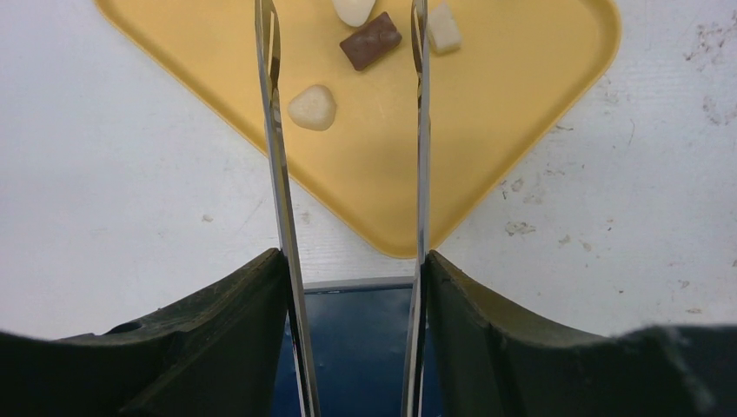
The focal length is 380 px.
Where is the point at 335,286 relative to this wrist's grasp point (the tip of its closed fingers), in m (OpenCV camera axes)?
(-0.019, 0.041, 0.148)

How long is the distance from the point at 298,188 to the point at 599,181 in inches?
8.62

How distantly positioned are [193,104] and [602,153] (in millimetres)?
298

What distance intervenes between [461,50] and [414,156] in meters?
0.078

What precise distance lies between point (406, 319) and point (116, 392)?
0.259 m

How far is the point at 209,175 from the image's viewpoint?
0.288m

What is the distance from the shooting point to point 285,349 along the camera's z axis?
1.001ft

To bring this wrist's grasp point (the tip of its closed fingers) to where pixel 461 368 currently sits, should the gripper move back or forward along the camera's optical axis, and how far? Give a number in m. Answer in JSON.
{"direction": "back", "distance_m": 0.064}

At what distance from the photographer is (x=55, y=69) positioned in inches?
10.98

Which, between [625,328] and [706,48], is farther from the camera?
[625,328]

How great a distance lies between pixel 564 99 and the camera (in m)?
0.254

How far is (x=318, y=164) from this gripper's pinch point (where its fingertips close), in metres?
0.142

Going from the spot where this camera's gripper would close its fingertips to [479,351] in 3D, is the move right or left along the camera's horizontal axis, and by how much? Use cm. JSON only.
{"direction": "right", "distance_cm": 2.7}

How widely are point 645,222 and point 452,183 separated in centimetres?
14.4

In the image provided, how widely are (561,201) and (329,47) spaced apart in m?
0.198

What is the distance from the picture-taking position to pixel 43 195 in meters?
0.301

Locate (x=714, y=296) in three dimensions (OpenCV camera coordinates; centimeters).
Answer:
(26.0, 6.2, 27.8)

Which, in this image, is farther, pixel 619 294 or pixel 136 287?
pixel 136 287

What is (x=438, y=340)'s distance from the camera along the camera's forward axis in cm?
11.4

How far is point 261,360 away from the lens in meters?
0.111

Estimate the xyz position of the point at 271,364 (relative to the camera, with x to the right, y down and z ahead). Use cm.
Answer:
(-3.1, 4.9, 12.1)

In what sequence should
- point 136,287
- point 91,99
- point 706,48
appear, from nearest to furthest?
point 706,48 < point 91,99 < point 136,287

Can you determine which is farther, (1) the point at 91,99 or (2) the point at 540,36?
(1) the point at 91,99

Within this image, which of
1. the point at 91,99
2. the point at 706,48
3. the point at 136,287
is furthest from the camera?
the point at 136,287

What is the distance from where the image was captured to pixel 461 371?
8.5 centimetres

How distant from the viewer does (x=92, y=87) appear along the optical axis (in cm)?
28.0

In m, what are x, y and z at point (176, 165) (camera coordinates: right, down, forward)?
(-0.146, -0.037, 0.288)
